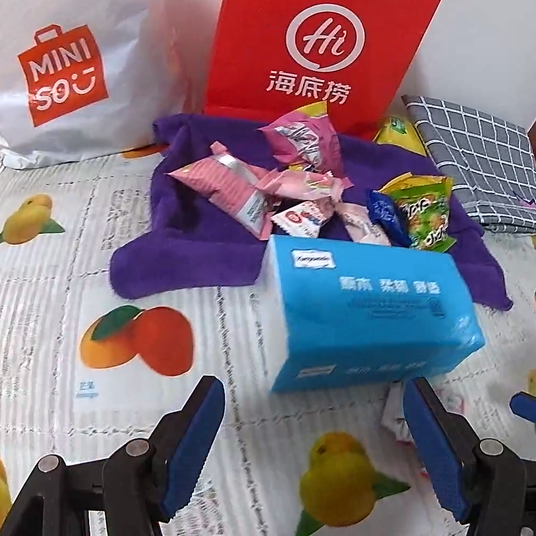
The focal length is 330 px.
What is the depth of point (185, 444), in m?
0.078
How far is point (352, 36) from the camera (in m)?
0.267
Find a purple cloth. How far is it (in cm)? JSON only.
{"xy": [192, 246], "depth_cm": 21.1}
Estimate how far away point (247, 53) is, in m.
0.266
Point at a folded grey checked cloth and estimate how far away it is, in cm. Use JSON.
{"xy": [480, 161], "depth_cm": 46.2}
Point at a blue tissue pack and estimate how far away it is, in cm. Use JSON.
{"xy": [367, 311], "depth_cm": 19.4}
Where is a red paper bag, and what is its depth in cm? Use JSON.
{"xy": [319, 33], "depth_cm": 26.0}
